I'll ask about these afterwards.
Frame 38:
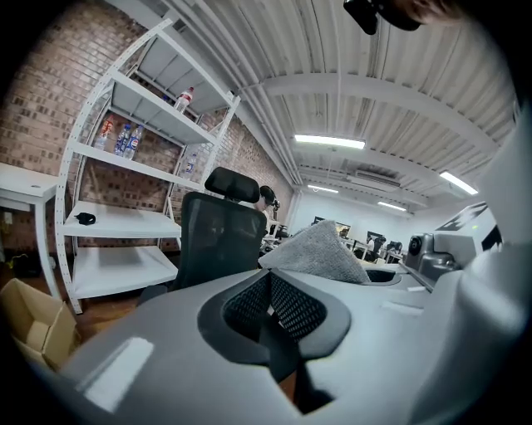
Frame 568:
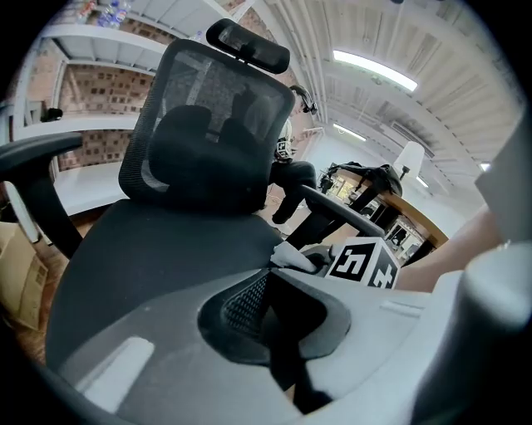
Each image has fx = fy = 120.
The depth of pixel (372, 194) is 31 cm.
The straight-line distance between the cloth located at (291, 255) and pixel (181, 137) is 40 cm.
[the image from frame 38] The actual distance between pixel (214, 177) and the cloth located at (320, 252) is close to 72 cm.
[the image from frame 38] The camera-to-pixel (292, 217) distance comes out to 560 cm.
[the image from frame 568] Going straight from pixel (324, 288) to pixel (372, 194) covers 38 cm.
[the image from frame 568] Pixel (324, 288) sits 7 cm from the camera.
